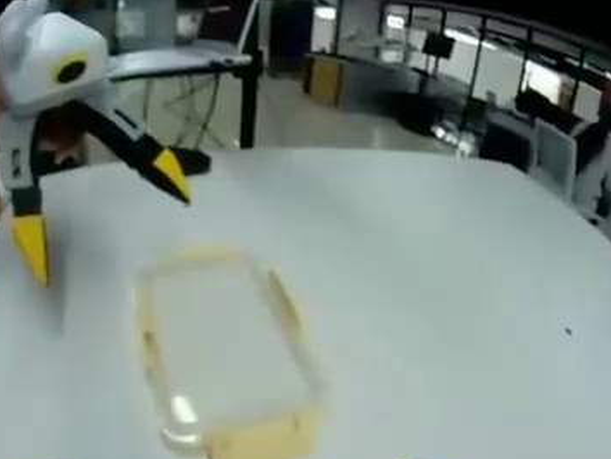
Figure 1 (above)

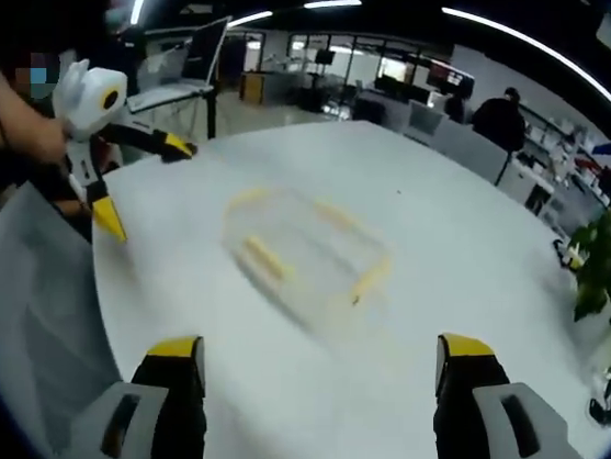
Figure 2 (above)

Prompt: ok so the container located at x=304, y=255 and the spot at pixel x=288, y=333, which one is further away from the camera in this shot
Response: the container located at x=304, y=255

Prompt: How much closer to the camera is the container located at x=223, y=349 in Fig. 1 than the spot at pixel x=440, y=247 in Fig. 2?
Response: 0.127 m

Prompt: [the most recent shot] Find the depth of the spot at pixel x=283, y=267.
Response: about 0.205 m

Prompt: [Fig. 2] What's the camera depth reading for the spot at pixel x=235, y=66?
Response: about 4.048 m

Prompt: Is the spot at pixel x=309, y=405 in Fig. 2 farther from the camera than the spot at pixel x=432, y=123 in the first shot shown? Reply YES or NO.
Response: NO

